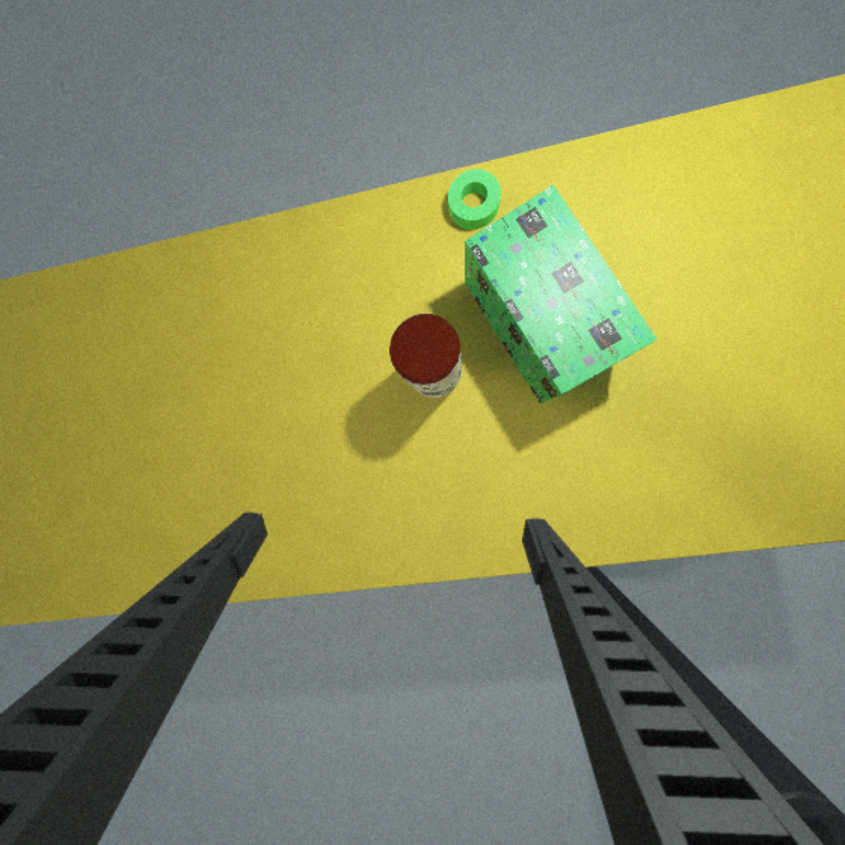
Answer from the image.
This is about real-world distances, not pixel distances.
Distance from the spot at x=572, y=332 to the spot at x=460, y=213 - 21.6 centimetres
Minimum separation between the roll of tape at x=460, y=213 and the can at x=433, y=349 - 15.4 centimetres
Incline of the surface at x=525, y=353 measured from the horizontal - 89°
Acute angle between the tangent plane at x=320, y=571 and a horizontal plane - 0°
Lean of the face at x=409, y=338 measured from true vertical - 90°
